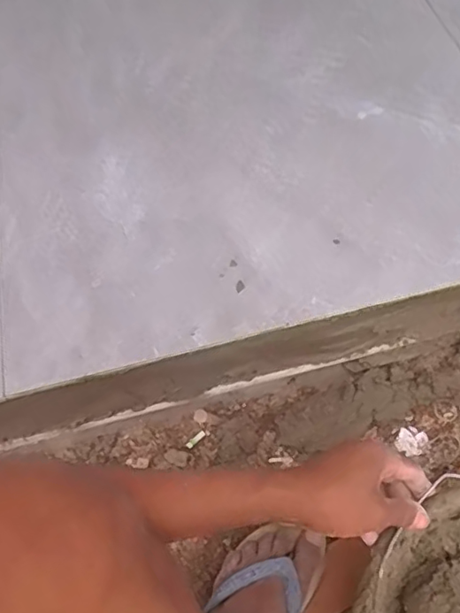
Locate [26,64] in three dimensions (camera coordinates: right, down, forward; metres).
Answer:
(-0.270, -0.320, 0.816)

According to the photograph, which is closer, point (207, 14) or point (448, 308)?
point (448, 308)

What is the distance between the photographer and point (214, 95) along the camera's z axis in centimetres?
76.0

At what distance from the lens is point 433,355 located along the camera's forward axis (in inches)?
28.43

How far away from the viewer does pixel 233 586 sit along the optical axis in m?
0.574

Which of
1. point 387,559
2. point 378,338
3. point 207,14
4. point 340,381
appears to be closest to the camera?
point 387,559

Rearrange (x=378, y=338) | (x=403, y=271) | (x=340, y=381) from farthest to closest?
(x=340, y=381) → (x=378, y=338) → (x=403, y=271)

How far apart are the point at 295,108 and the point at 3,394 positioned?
474mm

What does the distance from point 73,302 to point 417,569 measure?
43.0cm

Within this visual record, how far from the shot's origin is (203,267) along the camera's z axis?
60.5 cm

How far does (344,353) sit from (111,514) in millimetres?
444

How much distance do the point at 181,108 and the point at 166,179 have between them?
0.429ft

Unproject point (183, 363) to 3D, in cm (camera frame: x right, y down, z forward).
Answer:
(-4.7, 5.9, 58.5)

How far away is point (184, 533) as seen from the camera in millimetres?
390

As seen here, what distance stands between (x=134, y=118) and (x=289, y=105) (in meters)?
0.192

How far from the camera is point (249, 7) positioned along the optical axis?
82.1cm

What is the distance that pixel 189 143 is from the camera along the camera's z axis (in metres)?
0.703

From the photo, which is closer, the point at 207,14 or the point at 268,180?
the point at 268,180

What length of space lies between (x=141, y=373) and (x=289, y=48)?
472 millimetres

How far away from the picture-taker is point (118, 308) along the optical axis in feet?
1.967

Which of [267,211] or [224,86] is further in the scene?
[224,86]

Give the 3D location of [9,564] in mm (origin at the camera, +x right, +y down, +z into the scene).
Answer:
(-78, 91, 198)

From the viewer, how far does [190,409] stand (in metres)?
0.728
